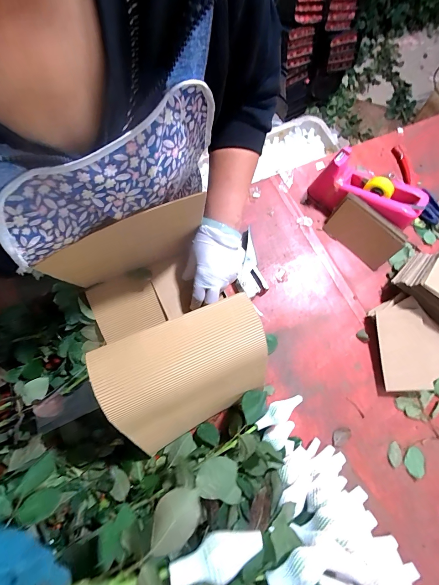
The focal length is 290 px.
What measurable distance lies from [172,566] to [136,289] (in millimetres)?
363

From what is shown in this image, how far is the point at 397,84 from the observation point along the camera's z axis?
5.612 ft

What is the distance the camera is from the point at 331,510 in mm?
378

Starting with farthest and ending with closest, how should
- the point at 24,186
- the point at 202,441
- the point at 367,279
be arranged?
the point at 367,279
the point at 202,441
the point at 24,186

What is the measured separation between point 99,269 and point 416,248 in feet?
2.072

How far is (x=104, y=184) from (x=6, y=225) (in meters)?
0.086

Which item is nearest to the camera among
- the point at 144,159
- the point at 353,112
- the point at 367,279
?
the point at 144,159

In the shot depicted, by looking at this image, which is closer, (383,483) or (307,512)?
(307,512)

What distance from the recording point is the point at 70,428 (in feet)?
1.545

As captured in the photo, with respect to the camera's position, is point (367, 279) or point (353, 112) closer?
point (367, 279)

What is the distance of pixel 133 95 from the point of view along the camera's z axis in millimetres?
227

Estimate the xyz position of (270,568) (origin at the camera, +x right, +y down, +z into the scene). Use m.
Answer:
(0.058, 0.314, 0.326)

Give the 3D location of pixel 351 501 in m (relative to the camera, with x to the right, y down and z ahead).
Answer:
(0.182, 0.289, 0.396)

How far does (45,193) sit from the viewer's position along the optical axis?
24.7cm

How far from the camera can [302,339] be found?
1.819 ft

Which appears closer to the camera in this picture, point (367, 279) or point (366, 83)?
point (367, 279)

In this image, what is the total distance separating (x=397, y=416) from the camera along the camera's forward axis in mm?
515

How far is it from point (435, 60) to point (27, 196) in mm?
2496

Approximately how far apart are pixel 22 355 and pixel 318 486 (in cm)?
50.1

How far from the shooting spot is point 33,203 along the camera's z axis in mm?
243

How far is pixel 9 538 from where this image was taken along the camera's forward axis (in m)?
0.246

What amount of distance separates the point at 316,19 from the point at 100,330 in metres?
1.622

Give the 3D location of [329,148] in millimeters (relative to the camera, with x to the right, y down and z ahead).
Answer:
(464, -607, 1211)
